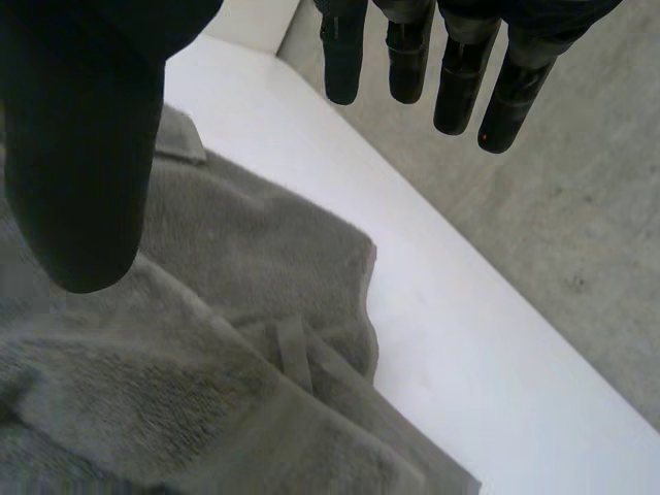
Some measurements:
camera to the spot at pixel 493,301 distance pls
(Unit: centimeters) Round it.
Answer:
It's 57 cm away.
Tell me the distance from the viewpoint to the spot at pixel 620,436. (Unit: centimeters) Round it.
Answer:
That's 48 cm.
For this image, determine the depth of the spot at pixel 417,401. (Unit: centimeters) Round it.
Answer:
About 36 cm from the camera.
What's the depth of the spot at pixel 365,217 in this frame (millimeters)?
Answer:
The spot at pixel 365,217 sits about 559 mm away.
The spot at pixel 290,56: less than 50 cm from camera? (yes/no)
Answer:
No.
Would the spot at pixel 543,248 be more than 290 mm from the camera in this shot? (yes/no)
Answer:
Yes.
